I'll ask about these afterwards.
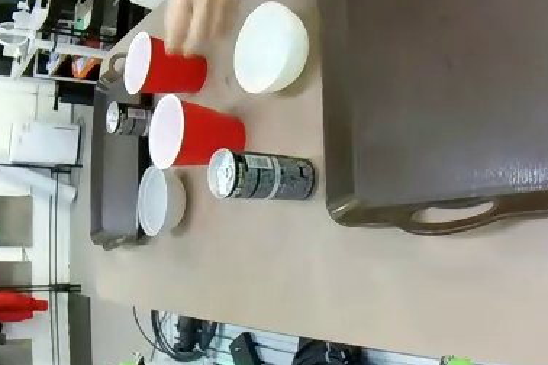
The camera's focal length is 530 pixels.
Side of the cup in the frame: left.
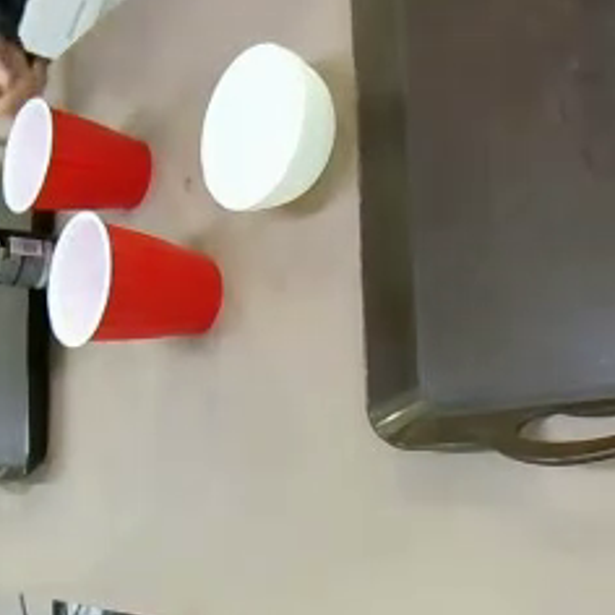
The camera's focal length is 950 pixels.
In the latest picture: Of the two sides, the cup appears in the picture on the left.
